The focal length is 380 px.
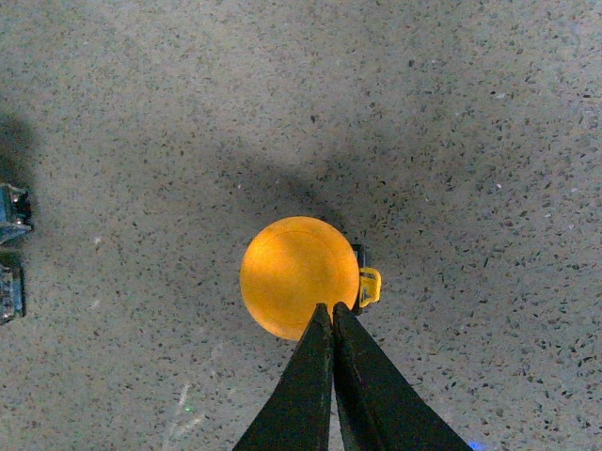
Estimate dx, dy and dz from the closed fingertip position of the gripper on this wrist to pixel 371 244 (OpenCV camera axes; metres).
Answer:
(0.025, -0.016, 0.075)

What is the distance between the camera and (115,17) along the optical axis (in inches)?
9.17

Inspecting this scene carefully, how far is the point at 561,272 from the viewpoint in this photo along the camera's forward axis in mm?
154

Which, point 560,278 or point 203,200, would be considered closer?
point 560,278

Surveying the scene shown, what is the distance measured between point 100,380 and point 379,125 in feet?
0.669

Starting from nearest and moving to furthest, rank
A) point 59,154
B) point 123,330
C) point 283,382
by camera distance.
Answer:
1. point 283,382
2. point 123,330
3. point 59,154

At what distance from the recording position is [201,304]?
0.196 metres

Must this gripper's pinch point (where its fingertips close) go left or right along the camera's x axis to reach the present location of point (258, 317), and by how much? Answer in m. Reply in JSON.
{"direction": "left", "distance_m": 0.021}

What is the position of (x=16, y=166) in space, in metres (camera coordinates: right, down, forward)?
(-0.185, -0.041, 0.241)

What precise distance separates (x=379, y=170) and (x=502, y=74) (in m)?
0.070

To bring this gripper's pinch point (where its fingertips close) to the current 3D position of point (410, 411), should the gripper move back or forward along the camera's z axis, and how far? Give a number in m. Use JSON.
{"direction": "back", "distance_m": 0.037}

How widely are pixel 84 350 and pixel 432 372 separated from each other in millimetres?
188

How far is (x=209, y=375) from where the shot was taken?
191 millimetres

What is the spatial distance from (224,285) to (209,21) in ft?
0.495

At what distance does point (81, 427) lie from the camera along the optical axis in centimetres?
20.8

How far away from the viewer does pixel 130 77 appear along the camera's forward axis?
22.4 centimetres

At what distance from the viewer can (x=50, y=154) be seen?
0.770ft

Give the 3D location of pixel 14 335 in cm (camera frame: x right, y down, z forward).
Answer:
(-17.5, 6.5, 22.7)

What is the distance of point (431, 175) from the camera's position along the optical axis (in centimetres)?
17.2

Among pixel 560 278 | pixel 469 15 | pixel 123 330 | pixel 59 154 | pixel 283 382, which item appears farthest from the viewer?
pixel 59 154

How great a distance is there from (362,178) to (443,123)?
45 mm

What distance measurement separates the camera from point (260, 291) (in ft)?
0.370

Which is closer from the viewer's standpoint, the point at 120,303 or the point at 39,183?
the point at 120,303

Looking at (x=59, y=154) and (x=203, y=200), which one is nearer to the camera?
(x=203, y=200)

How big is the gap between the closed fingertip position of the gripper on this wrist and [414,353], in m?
0.084

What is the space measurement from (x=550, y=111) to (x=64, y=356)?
282 millimetres

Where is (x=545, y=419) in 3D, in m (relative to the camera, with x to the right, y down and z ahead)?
(0.098, 0.077, 0.150)
